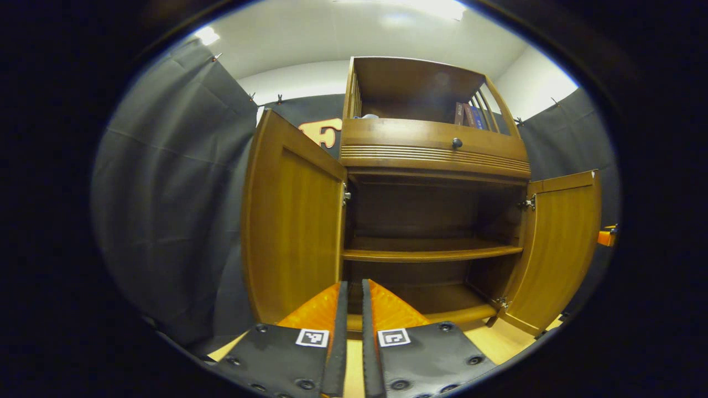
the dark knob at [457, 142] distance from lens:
14.0 inches.
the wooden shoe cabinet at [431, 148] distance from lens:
14.8 inches.
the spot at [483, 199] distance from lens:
23.7 inches.
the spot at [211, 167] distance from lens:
24.5 inches.
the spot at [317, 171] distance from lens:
10.9 inches.
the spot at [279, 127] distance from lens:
6.5 inches.
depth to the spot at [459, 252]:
15.7 inches.
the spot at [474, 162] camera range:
14.0 inches.
